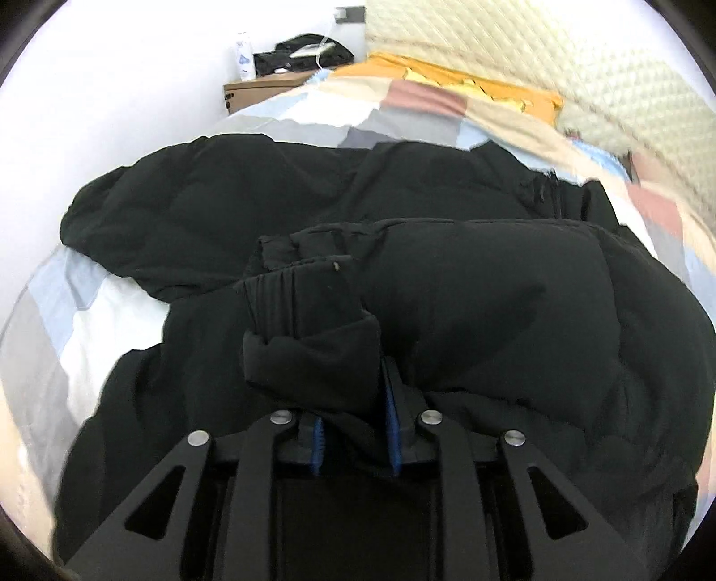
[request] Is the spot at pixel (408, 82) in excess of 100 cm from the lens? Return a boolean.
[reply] false
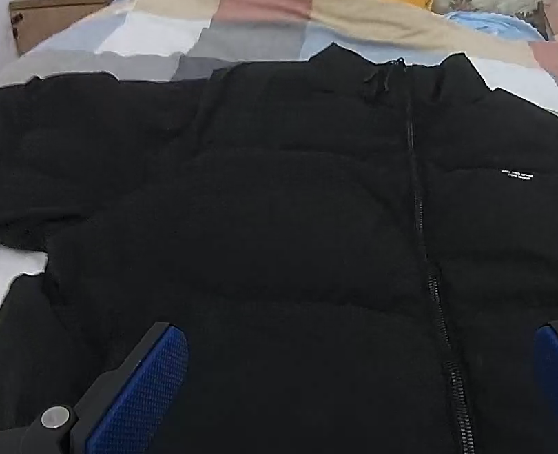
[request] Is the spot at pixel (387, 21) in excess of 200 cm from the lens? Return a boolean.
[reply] false
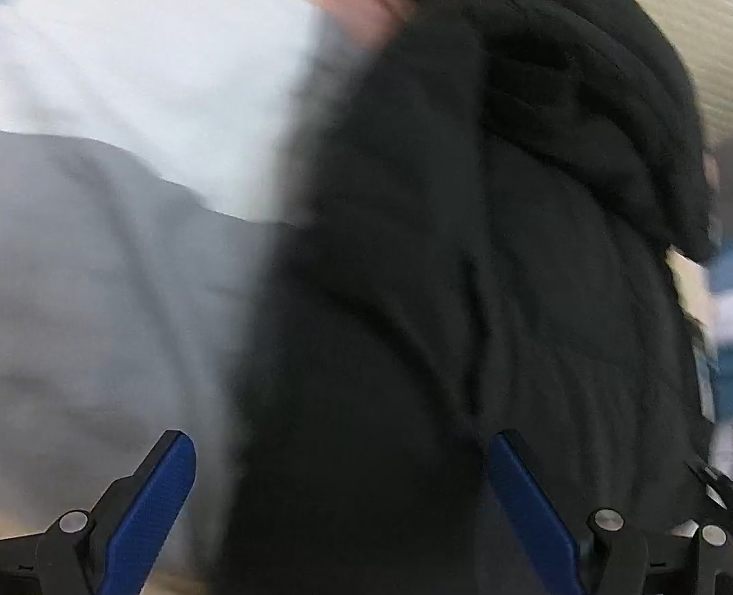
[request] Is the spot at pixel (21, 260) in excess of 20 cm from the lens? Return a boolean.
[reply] false
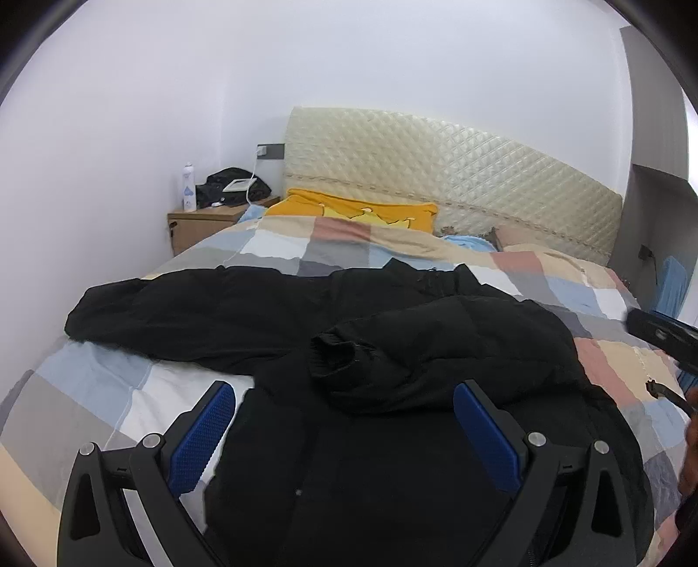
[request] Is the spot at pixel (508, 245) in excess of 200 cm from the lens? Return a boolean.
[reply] false
